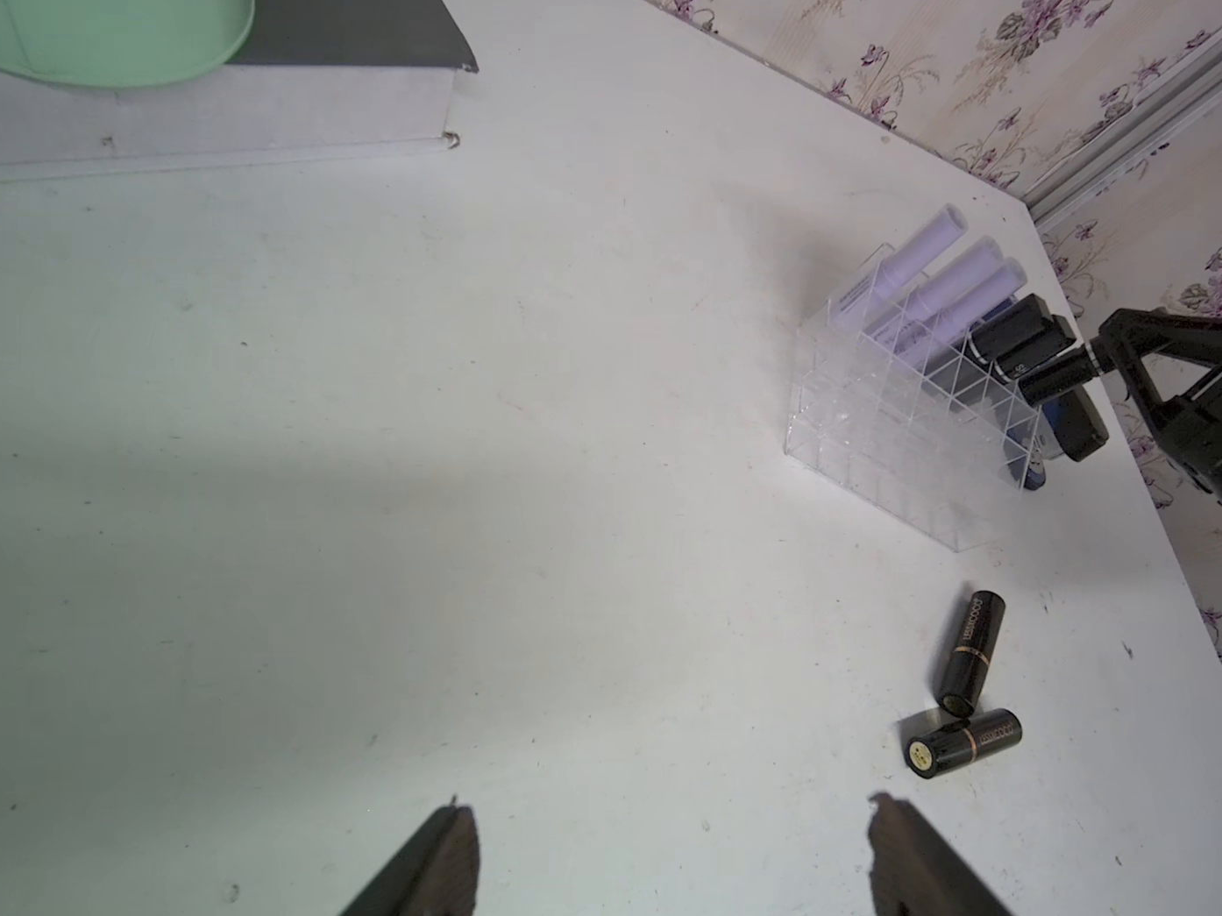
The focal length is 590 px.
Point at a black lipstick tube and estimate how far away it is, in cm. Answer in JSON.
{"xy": [983, 611], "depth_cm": 35.1}
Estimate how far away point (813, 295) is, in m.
0.400
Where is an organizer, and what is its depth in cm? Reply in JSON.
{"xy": [891, 454], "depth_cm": 38.0}
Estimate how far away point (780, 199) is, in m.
0.419
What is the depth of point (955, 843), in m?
0.299
